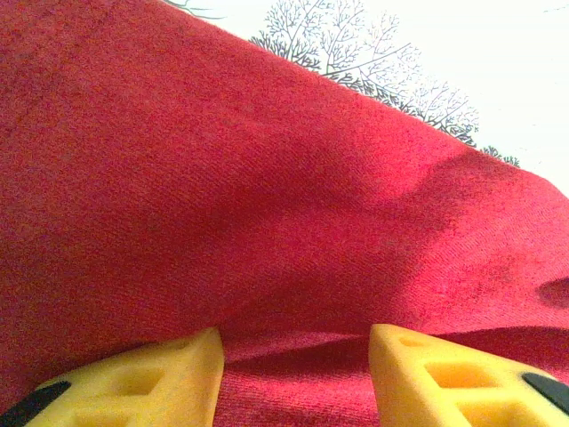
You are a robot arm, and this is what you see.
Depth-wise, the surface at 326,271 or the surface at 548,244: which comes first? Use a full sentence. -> Of the surface at 326,271 and the surface at 548,244, nearest the camera position is the surface at 326,271.
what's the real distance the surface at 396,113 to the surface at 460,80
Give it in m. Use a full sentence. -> A string stretched from the surface at 396,113 to the surface at 460,80 would measure 0.043 m.
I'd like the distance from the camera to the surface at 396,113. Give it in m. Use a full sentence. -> The z-distance from the camera to the surface at 396,113 is 0.106 m.
